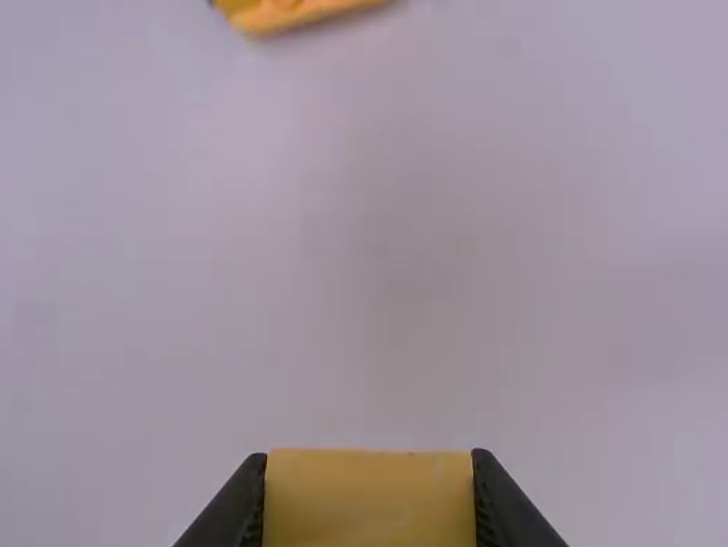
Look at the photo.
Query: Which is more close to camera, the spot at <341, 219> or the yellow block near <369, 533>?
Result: The yellow block near <369, 533>
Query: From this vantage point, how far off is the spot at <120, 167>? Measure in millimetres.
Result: Approx. 179 millimetres
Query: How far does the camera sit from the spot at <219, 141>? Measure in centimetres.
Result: Approx. 17.7 centimetres
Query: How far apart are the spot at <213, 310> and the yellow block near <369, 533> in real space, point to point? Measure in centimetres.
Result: Approx. 12.8 centimetres
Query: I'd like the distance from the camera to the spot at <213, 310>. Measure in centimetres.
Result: Approx. 19.1 centimetres
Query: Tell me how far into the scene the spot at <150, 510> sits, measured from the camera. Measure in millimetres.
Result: Approx. 212 millimetres
